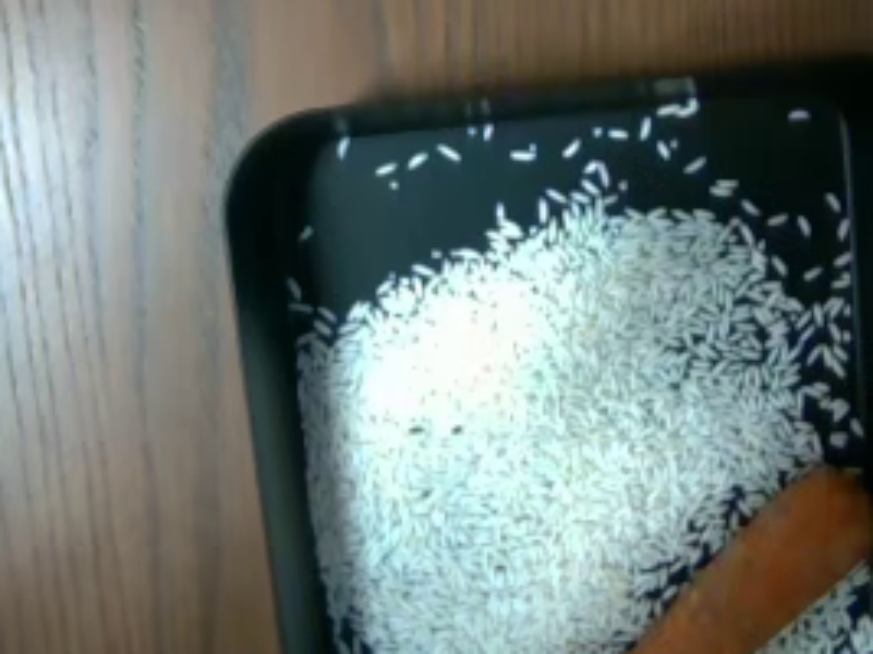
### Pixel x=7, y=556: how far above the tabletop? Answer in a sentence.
It's 0 millimeters up.

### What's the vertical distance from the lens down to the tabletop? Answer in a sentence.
It's 300 millimeters up.

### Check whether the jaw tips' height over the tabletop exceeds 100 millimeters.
yes

